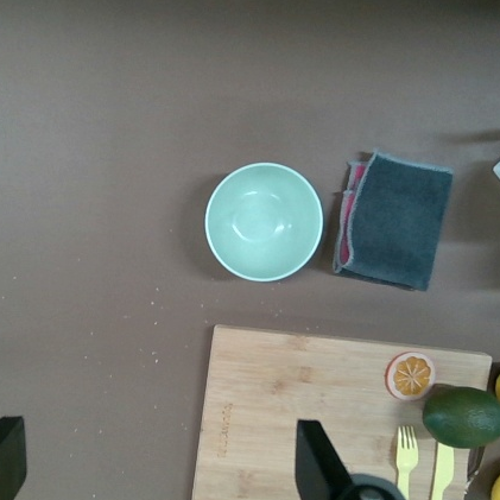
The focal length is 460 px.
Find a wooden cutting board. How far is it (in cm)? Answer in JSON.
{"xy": [270, 379], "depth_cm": 52.6}
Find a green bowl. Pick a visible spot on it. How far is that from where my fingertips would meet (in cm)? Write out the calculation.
Where the fingertips would meet: pixel (165, 430), depth ≈ 16.4 cm
Green bowl: pixel (265, 220), depth ≈ 50.4 cm
Ahead = object depth − fingertip depth = 50.4 − 16.4 = 34.0 cm
Right of the fingertips ≈ 8.7 cm
Down from the fingertips ≈ -10.7 cm
Distance = √(ahead² + right² + down²) = √(34.0² + 8.7² + (-10.7)²) = 36.7 cm
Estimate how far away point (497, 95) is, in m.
0.511
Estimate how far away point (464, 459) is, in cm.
54.7
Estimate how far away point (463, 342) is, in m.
0.544
